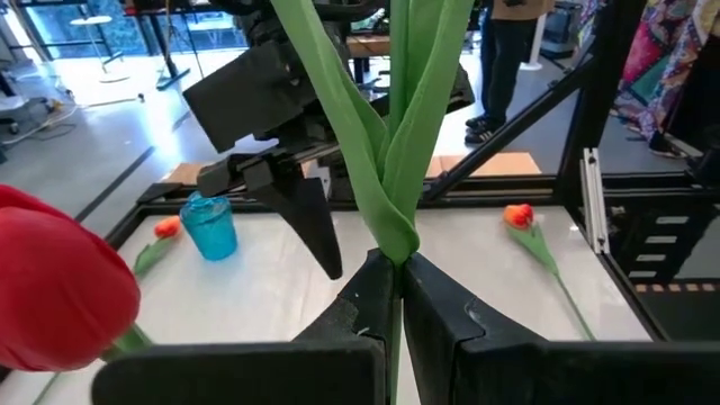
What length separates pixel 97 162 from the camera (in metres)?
2.711

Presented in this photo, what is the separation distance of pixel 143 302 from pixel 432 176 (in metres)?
0.504

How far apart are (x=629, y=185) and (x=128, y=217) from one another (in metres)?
0.851

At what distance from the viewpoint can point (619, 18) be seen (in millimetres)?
428

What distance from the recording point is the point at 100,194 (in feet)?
7.713

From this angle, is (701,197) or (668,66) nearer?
(701,197)

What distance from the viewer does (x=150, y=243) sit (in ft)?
1.905

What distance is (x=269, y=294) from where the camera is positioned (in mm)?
482

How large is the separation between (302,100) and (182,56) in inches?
202.70

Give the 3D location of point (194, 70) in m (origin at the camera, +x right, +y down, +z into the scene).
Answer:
(-2.074, -1.659, 4.416)

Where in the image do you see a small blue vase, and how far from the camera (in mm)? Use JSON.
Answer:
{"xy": [209, 225], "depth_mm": 508}

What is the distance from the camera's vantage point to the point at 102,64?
4.498 m

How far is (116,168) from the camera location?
2.628 meters

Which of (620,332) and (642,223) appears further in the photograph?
(642,223)

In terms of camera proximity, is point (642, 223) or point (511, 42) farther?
point (511, 42)

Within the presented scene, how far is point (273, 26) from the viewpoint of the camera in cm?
19.6

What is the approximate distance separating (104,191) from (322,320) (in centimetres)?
286.2

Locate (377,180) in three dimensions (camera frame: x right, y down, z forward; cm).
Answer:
(0.4, -0.7, 10.4)
